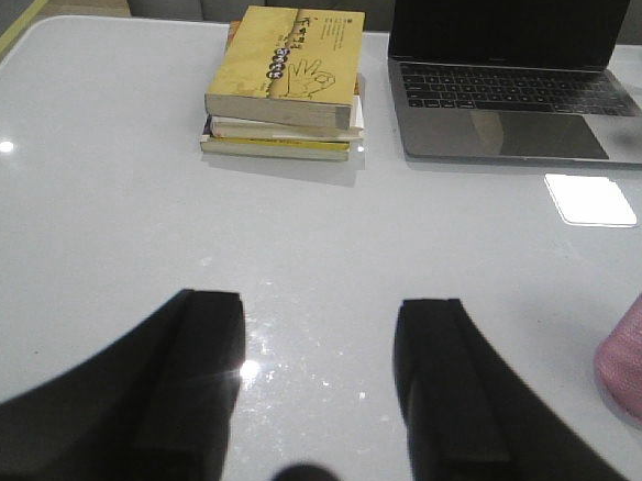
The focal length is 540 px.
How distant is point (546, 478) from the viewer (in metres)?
0.068

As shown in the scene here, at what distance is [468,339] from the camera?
0.324 ft

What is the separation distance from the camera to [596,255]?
19.25 inches

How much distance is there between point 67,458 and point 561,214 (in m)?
0.533

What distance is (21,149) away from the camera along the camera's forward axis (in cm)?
54.3

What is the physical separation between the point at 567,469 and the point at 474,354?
0.088 ft

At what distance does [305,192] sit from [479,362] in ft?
1.441

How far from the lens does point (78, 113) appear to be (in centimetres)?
59.1

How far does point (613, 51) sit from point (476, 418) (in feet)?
2.858

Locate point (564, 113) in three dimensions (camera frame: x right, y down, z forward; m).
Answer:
(0.289, -0.151, 0.634)

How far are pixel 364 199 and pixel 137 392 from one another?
452mm

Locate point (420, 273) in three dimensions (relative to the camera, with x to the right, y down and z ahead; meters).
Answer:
(0.085, 0.028, 0.461)

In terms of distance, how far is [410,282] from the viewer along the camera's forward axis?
45.4 centimetres

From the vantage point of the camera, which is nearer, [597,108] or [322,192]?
[322,192]

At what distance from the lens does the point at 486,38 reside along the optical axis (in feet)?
2.273

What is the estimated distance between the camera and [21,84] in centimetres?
62.5

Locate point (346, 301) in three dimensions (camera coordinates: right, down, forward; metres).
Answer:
(0.021, 0.049, 0.436)

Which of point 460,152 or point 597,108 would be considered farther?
point 597,108

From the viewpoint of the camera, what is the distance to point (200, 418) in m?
0.081

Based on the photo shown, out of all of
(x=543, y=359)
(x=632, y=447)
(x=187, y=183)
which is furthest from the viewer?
(x=187, y=183)

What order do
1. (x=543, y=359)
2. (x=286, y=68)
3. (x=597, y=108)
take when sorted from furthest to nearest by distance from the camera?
(x=597, y=108) > (x=286, y=68) > (x=543, y=359)

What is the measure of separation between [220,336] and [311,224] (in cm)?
39.7

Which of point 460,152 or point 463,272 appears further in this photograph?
point 460,152
